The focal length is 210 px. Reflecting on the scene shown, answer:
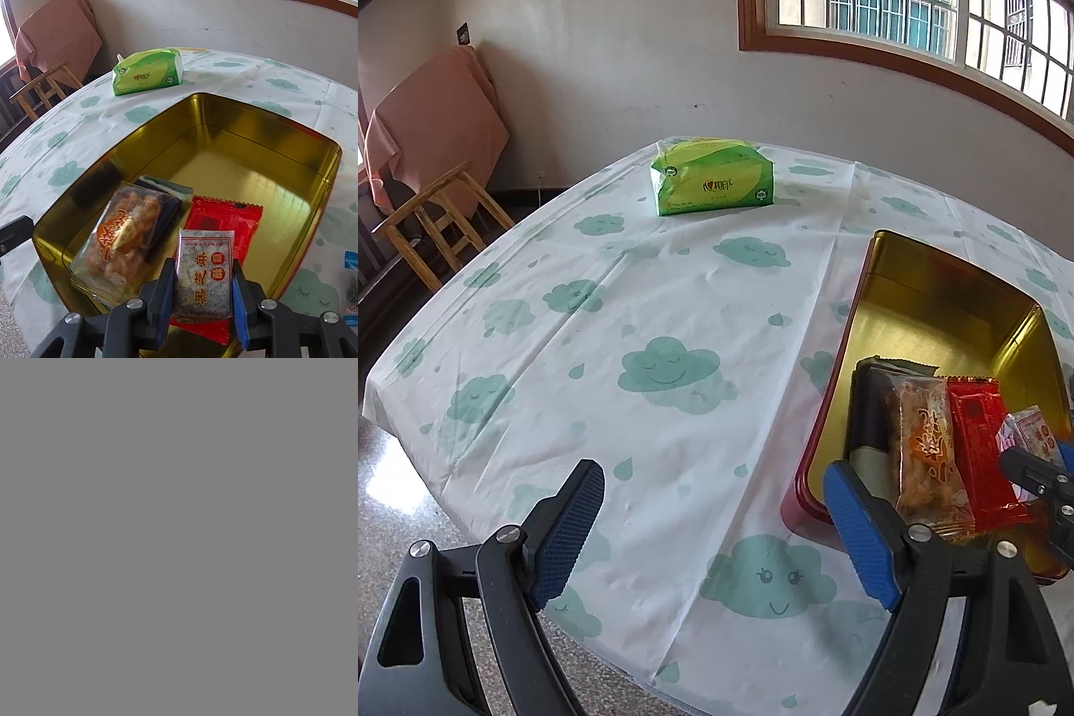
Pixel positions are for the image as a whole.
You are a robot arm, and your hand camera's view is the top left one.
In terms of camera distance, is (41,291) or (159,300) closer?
(159,300)

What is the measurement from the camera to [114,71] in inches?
14.83

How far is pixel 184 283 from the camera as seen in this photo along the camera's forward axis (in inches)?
3.83

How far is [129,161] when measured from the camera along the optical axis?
204mm

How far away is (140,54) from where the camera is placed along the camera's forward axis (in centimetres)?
36.4

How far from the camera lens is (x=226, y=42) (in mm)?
1088

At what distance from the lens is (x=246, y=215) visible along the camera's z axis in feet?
0.53

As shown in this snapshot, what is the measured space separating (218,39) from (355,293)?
140.9cm

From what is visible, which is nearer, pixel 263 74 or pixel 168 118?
pixel 168 118

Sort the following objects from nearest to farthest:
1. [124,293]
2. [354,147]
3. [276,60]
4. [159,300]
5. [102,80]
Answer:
[159,300]
[124,293]
[354,147]
[102,80]
[276,60]

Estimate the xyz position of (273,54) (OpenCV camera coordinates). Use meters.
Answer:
(0.496, -0.725, 0.940)

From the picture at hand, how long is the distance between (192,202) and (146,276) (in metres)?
0.07

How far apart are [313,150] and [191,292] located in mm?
176

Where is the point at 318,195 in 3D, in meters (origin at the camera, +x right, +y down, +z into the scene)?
(0.137, 0.012, 0.173)

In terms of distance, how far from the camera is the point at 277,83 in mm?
349

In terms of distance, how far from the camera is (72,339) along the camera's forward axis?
1.97 inches

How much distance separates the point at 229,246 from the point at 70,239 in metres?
0.15
